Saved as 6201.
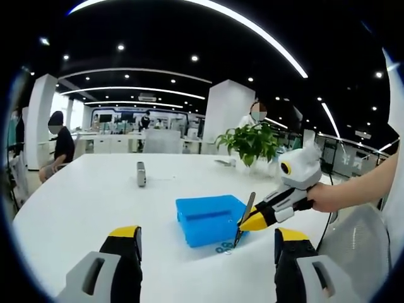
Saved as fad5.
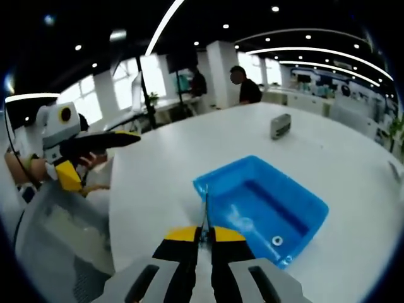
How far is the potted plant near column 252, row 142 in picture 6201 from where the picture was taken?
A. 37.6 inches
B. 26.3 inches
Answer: B
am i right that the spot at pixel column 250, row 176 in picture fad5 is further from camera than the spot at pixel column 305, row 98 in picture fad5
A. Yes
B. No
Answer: B
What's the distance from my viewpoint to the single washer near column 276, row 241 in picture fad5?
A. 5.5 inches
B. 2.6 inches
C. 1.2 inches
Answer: A
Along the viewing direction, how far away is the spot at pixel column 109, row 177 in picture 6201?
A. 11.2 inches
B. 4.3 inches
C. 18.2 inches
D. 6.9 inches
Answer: C
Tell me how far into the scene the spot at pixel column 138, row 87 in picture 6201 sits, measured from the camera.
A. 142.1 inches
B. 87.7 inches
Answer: A
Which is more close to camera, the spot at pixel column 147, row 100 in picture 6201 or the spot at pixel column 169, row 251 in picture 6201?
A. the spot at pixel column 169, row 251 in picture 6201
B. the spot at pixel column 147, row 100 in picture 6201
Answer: A
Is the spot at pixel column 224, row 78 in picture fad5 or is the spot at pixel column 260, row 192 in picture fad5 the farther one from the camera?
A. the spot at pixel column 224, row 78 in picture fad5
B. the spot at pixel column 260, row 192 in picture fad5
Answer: A
